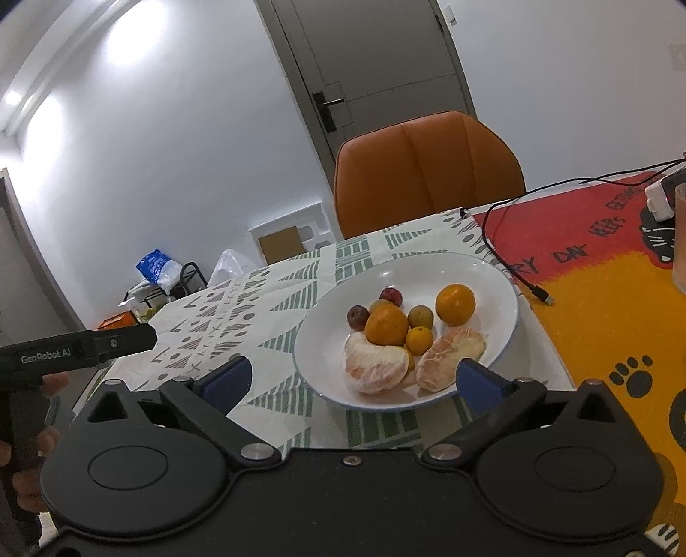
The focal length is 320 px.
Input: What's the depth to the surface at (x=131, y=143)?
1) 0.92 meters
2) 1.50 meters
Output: 2
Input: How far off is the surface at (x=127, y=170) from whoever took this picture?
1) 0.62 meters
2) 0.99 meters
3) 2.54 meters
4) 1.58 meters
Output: 4
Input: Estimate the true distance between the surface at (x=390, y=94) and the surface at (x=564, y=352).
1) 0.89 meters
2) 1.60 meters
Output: 2
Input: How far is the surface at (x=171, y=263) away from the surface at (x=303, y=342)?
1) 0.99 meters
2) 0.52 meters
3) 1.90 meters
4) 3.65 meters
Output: 3
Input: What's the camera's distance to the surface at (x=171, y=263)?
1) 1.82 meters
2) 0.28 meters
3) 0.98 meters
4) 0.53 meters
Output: 1
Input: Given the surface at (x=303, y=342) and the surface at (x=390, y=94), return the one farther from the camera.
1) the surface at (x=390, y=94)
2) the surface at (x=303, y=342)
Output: 1
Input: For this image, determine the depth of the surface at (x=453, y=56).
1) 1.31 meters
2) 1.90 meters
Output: 1
